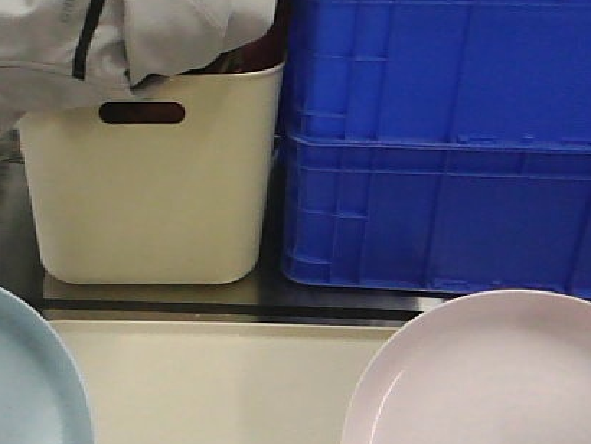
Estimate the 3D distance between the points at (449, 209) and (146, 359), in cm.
32.0
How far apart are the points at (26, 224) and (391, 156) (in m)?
0.431
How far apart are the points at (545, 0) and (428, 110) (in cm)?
12.9
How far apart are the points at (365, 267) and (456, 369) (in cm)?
33.5
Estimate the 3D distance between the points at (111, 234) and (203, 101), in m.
0.167
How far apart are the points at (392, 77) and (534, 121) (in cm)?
13.7
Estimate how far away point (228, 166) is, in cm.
66.0
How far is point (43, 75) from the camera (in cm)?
53.8
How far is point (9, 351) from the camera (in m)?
0.371
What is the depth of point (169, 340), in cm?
65.2
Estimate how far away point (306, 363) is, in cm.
62.3
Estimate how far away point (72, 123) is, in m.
0.642
